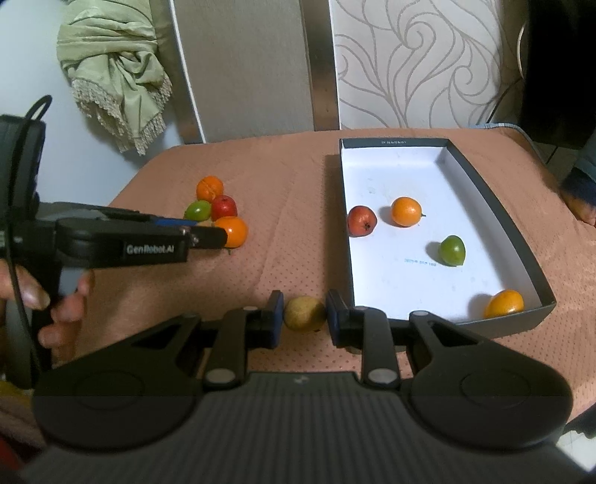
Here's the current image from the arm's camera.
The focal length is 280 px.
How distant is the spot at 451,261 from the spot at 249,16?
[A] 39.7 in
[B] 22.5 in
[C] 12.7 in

[B]

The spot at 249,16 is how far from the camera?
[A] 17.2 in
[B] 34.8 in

[A]

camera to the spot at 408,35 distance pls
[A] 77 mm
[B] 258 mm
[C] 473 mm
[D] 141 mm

[C]

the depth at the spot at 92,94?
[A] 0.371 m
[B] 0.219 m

[A]

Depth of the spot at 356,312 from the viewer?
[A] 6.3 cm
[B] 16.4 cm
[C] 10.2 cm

[C]

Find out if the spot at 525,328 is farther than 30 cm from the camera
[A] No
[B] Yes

[A]

